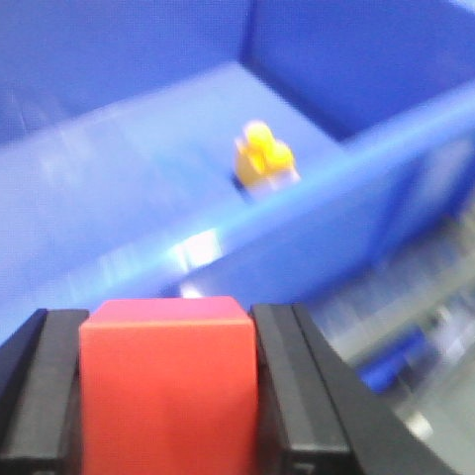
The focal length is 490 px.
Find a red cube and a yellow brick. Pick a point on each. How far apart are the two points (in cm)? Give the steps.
Red cube: at (166, 376), depth ≈ 9.6 cm
Yellow brick: at (262, 159), depth ≈ 45.1 cm
Difference across the image ≈ 12.1 cm
Depth difference = 45.1 − 9.6 = 35.5 cm
Total distance = √(difference across the image² + depth difference²) = √(12.1² + 35.5²) = 37.5 cm
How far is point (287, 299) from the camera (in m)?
0.365
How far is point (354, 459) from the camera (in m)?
0.069
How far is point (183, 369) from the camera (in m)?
0.096
